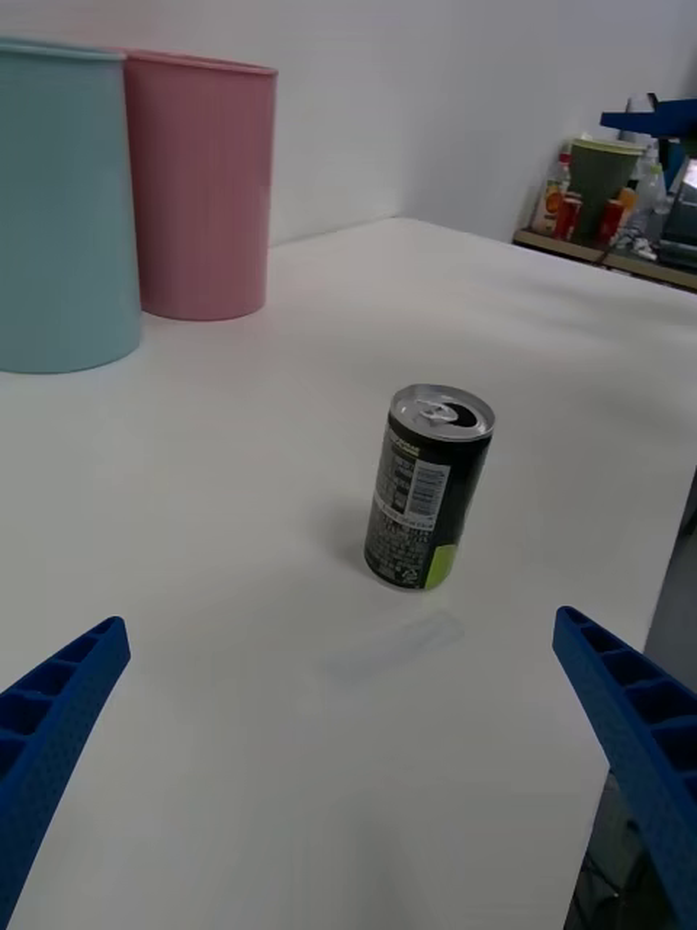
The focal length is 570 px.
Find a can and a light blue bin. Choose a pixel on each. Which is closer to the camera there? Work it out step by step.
Can: at (431, 459), depth ≈ 26.8 cm
Light blue bin: at (68, 272), depth ≈ 43.5 cm
Compare the depths: 26.8 < 43.5
Answer: can
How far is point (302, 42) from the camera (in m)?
0.718
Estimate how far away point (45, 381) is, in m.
0.462
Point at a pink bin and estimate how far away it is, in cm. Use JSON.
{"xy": [199, 150], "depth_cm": 49.8}
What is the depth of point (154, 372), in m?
0.493
